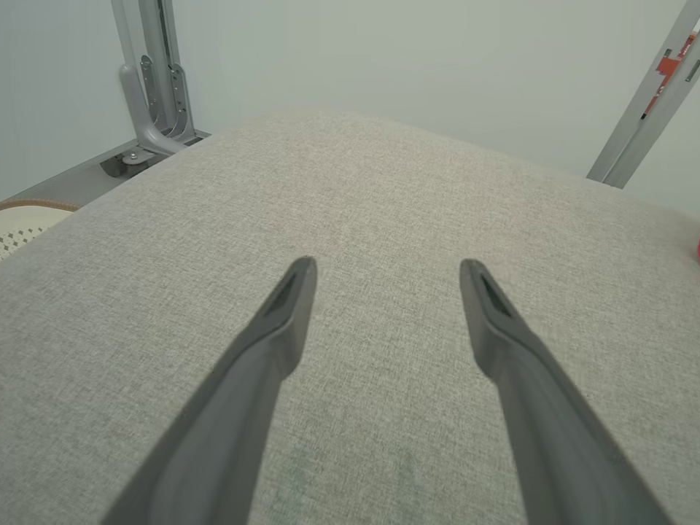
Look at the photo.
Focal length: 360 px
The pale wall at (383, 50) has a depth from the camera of 27 in.
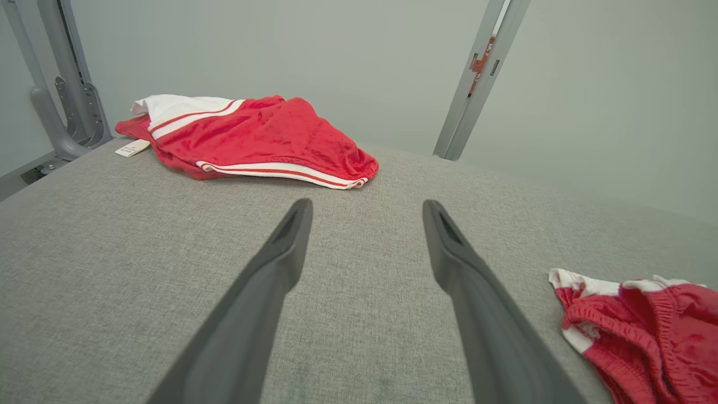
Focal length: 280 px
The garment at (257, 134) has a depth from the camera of 12 in.
